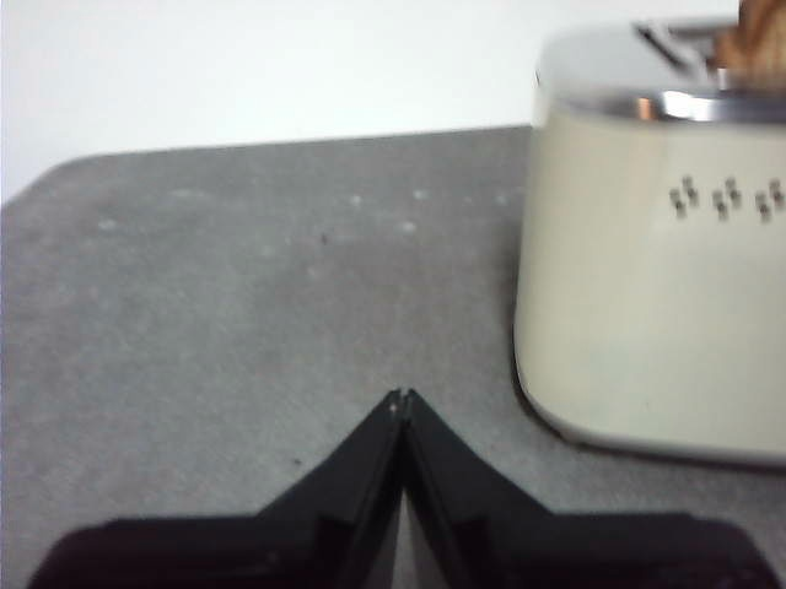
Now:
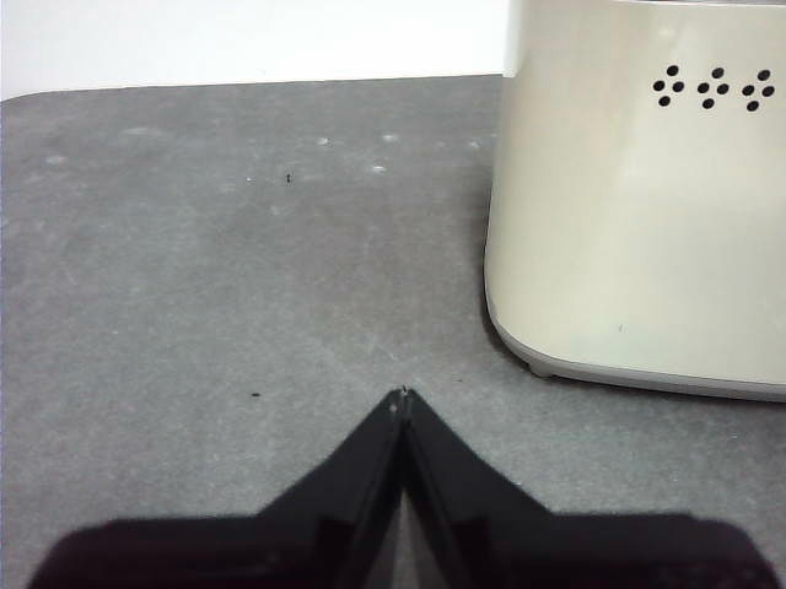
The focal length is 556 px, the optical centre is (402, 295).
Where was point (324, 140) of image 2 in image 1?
[357, 198]
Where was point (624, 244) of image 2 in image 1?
[648, 328]
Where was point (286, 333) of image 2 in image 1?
[325, 399]
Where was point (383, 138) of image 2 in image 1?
[413, 195]
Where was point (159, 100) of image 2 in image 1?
[201, 161]
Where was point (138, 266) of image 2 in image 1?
[186, 332]
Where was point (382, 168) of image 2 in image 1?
[413, 227]
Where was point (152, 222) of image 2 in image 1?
[198, 287]
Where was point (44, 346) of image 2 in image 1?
[102, 414]
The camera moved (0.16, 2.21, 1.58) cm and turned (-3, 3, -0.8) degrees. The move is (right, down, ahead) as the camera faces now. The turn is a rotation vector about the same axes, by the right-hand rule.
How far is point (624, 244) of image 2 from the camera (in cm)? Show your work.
In image 1: (648, 328)
Lens distortion: small
Without the rotation = (648, 328) rotated by (3, -3, 0.8) degrees = (613, 302)
Disparity in y = 302 − 244 = 58 px
Pixels from centre = 302 − 295 = 7 px
Depth = (focal length × move down − pixels from centre × move ahead) ÷ disparity = (556 × 2.21 − 7 × 1.58) ÷ 58 = (1228.76 − 11.06) ÷ 58 = 1217.7 ÷ 58 = 21.0 cm
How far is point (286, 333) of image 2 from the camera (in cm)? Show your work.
In image 1: (325, 399)
Lens distortion: small
Without the rotation = (325, 399) rotated by (3, -3, 0.8) degrees = (295, 369)
Disparity in y = 369 − 333 = 36 px
Pixels from centre = 369 − 295 = 74 px
Depth = (focal length × move down − pixels from centre × move ahead) ÷ disparity = (556 × 2.21 − 74 × 1.58) ÷ 36 = (1228.76 − 116.92) ÷ 36 = 1111.84 ÷ 36 = 30.9 cm
